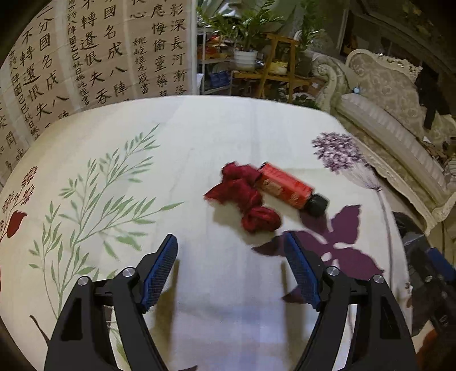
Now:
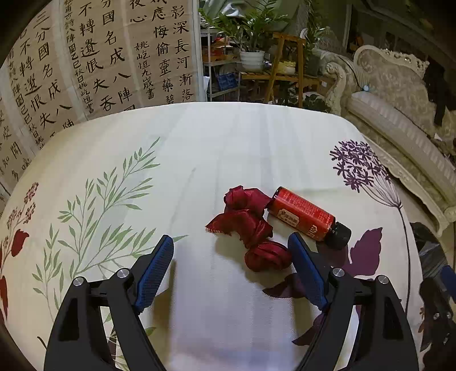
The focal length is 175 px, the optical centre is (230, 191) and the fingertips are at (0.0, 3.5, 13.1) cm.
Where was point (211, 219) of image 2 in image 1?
[210, 188]
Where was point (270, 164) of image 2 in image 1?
[259, 148]
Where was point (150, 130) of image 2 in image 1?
[149, 118]
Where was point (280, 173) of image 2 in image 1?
[267, 156]
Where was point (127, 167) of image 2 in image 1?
[129, 148]
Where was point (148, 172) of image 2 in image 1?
[149, 152]
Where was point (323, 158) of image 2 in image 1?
[306, 145]
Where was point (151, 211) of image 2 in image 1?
[152, 184]
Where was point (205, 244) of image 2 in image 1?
[203, 210]
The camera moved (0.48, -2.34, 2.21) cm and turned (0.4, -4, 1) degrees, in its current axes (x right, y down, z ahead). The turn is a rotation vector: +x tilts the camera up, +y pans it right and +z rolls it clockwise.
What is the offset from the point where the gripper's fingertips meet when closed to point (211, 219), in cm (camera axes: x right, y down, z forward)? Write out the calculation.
In image 1: (210, 188)
Lens distortion: small
Corrected for the turn = (210, 188) rotated by (-0.4, 4, -1) degrees = (222, 189)
Shift in y = 189 - 219 = -30 px
Pixels from centre = 189 - 191 = -2 px
Depth = (focal length · move down - pixels from centre · move ahead) / shift = (175 · (-2.34) - (-2) · 2.21) / (-30) = (-409.5 - (-4.42)) / (-30) = -405.08 / (-30) = 13.5 cm
Right of the camera = (x - centre x) · depth / focal length = (211 - 230) · 13.5 / 175 = -1.5 cm
Down from the camera = (y - centre y) · depth / focal length = (219 - 191) · 13.5 / 175 = 2.2 cm
From the fingertips = (right, down, depth) - fingertips = (-1.5, 2.2, 13.5) - (0.0, 3.5, 13.1) = (-1.5, -1.3, 0.4) cm
If I closed now, would that point be between the fingertips? maybe
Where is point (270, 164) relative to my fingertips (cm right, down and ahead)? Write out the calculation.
In image 1: (259, 148)
Lens distortion: too large to triangulate
Depth ≈ 18.0 cm
Right of the camera ≈ 4.3 cm
Down from the camera ≈ -2.8 cm
From the fingertips = (right, down, depth) - fingertips = (4.3, -2.8, 18.0) - (0.0, 3.5, 13.1) = (4.3, -6.3, 4.9) cm
If I closed now, would that point be between the fingertips? no
